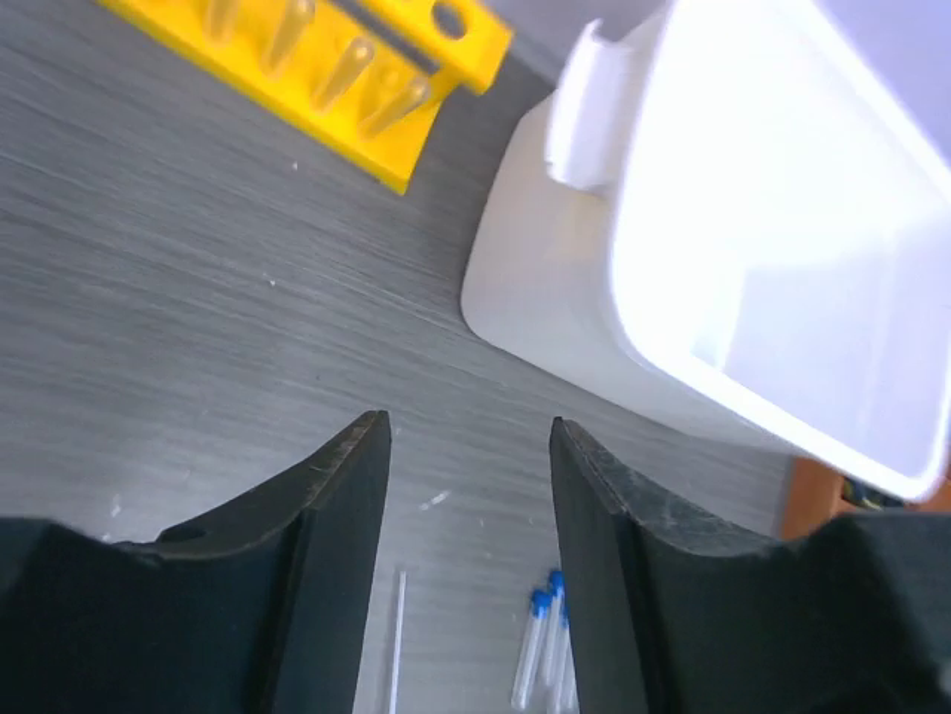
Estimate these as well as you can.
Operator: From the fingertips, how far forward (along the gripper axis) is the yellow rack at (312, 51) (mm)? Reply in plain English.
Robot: Along the tool axis, the yellow rack at (312, 51) sits beyond the tool tip by 278 mm.
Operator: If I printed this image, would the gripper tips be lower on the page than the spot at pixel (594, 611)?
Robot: No.
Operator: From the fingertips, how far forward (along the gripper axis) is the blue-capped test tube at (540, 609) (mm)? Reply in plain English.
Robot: Along the tool axis, the blue-capped test tube at (540, 609) sits beyond the tool tip by 49 mm.
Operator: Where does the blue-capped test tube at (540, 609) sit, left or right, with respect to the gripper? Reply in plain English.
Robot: In the photo, the blue-capped test tube at (540, 609) is found to the right of the gripper.
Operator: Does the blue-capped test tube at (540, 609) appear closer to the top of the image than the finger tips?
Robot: No.
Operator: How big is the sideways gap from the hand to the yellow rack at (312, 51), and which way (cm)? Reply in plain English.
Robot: Seen from the wrist camera, the yellow rack at (312, 51) is offset from the fingertips by 9.6 cm left.
